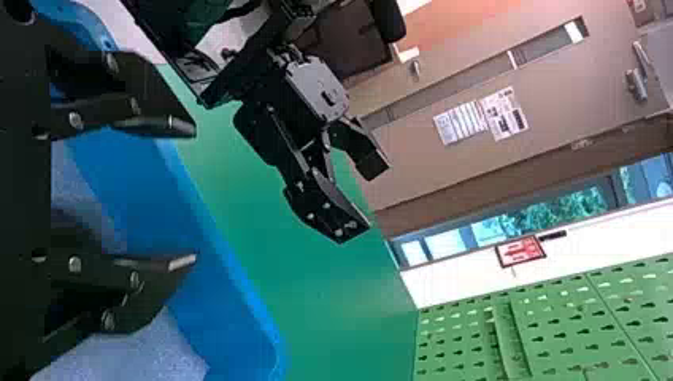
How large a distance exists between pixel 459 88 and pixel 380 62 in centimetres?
59.9

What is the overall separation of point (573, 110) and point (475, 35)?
30.67 inches

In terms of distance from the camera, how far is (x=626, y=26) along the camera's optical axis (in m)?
1.956

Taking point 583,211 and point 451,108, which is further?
point 583,211

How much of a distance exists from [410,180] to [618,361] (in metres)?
1.882

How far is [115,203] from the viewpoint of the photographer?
319 mm

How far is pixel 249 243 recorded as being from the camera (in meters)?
0.506

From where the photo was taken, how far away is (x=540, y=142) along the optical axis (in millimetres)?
2212

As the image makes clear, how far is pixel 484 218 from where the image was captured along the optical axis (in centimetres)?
317.0

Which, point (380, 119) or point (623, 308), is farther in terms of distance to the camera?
point (380, 119)

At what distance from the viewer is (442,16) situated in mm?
2306

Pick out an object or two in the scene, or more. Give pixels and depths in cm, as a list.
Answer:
- door (443,173): 245.3 cm

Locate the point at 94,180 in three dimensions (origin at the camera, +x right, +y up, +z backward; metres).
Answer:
(-0.226, 0.012, -0.315)

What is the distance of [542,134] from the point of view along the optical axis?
2200mm

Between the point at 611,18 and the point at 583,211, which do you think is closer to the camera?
the point at 611,18

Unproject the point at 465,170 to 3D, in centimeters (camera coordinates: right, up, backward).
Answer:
(89.6, 16.2, -240.3)

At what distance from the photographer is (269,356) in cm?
34.6

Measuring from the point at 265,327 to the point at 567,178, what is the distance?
8.015ft
